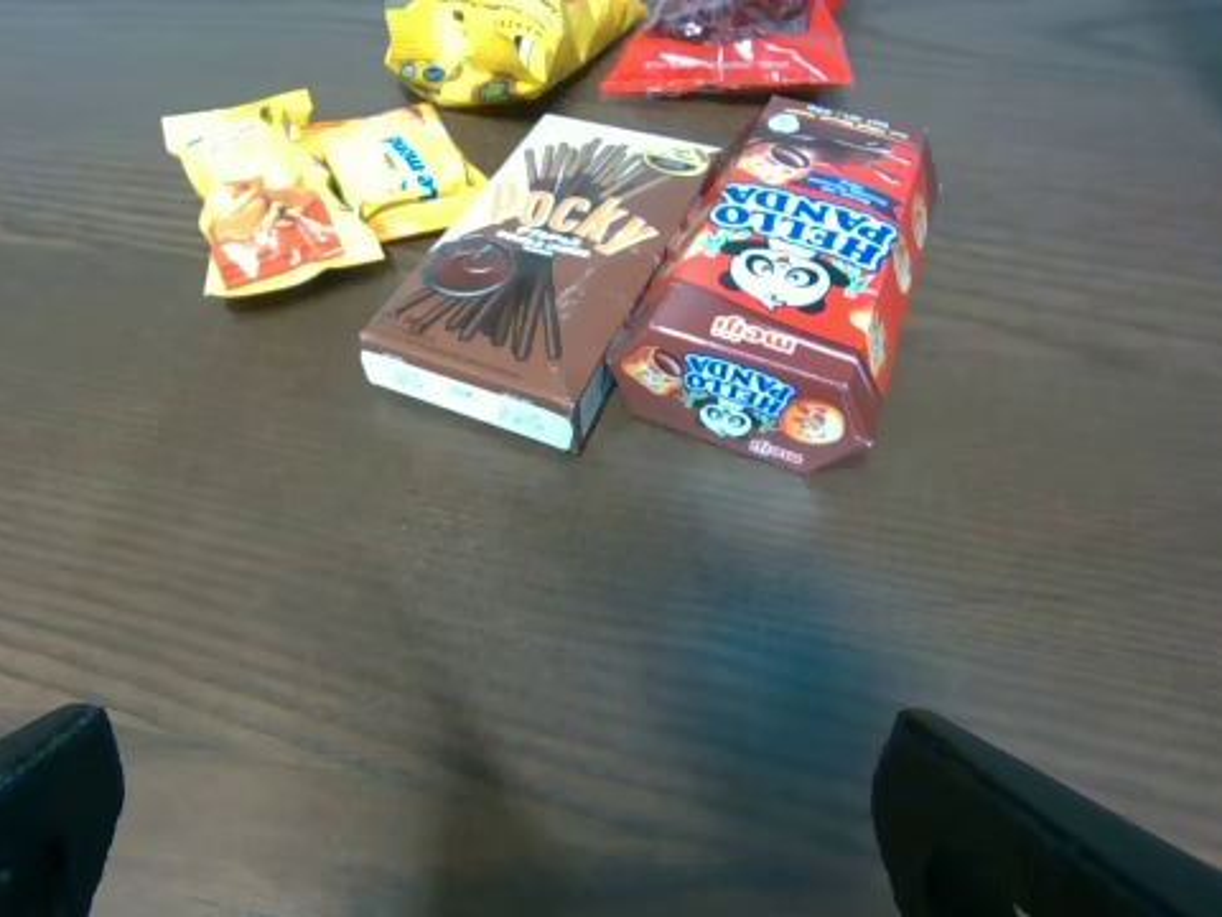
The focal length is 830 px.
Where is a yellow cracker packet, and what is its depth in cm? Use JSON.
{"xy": [479, 52], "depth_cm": 35.6}
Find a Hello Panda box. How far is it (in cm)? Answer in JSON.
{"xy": [752, 357], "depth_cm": 23.4}
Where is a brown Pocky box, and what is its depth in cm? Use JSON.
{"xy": [487, 340], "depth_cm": 26.2}
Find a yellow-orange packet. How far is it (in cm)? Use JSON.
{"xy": [390, 154], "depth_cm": 32.9}
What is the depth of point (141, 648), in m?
0.230
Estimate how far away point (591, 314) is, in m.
0.266
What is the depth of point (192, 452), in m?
0.273
